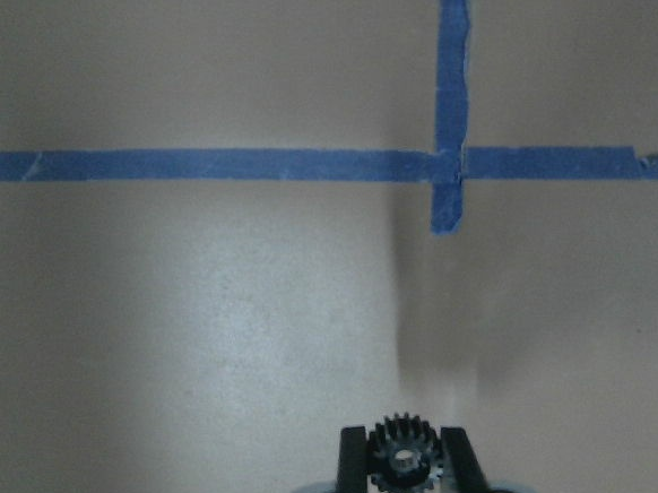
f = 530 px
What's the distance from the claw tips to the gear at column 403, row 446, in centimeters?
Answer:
1.0cm
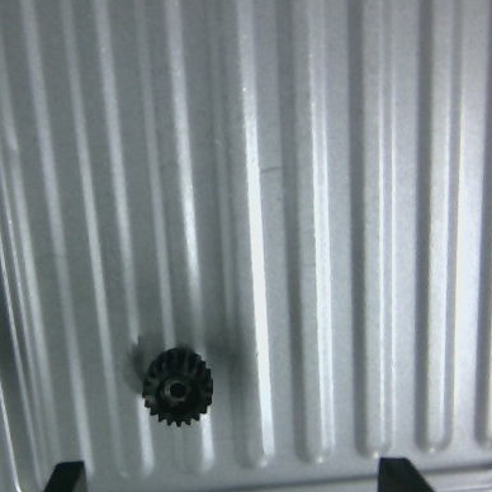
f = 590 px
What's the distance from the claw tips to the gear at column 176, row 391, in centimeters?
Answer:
3.3cm
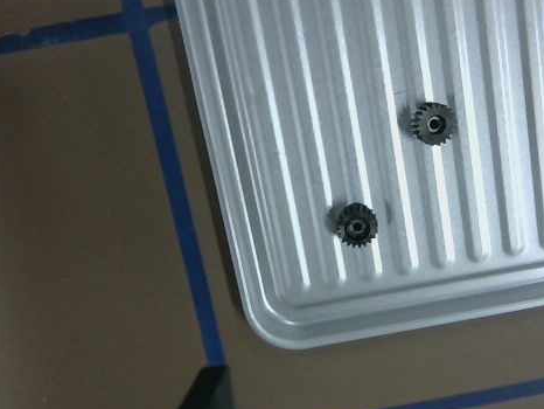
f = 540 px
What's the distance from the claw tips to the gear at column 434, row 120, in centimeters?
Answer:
15.2cm
